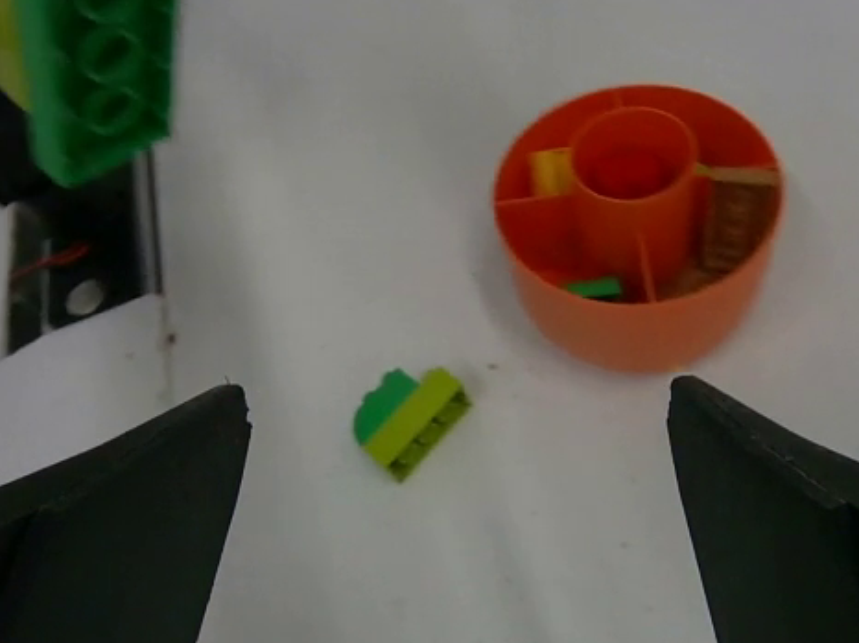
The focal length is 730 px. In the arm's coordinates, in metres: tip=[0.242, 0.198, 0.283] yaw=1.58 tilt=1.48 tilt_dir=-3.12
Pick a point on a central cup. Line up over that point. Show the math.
Central cup: at (633, 155)
Where the gripper would land: (554, 637)
Gap right in the picture ≈ 0.064 m
Gap up in the picture ≈ 0.217 m
Picture right, in the arm's axes = (cos(yaw), sin(yaw)) = (cos(1.58), sin(1.58)) = (-0.009, 1.000)
Picture up, in the arm's axes = (-sin(yaw), cos(yaw)) = (-1.000, -0.009)
Move = gap right × picture right + gap up × picture up = 0.064 × (-0.009, 1.000) + 0.217 × (-1.000, -0.009) = (-0.218, 0.062) m
New position = tip + move = (0.242, 0.198) + (-0.218, 0.062) = (0.024, 0.260) m
Length of the move = √((-0.218)² + 0.062²) = 0.227 m
Lined up before the move (within 0.02 m)? 0.227 ≥ 0.02, so no
